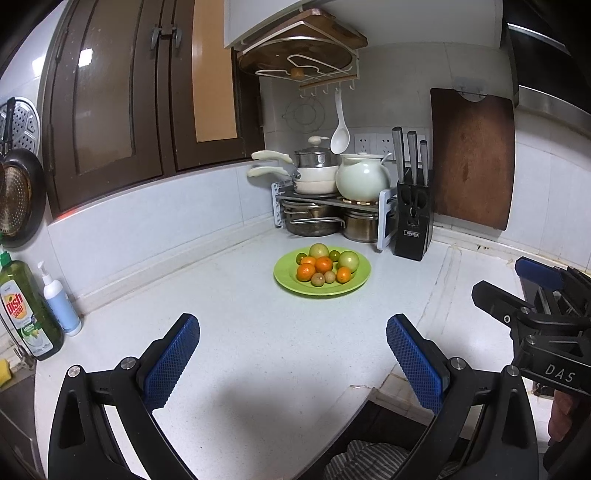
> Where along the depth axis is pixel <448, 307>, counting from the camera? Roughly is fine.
358 millimeters
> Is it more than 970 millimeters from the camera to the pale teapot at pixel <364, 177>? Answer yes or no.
no
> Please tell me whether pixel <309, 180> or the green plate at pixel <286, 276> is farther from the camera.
pixel <309, 180>
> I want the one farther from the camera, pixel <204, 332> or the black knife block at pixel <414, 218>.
the black knife block at pixel <414, 218>
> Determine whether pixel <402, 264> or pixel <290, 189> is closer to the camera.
pixel <402, 264>
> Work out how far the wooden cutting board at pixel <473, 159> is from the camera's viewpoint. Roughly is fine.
447 millimeters
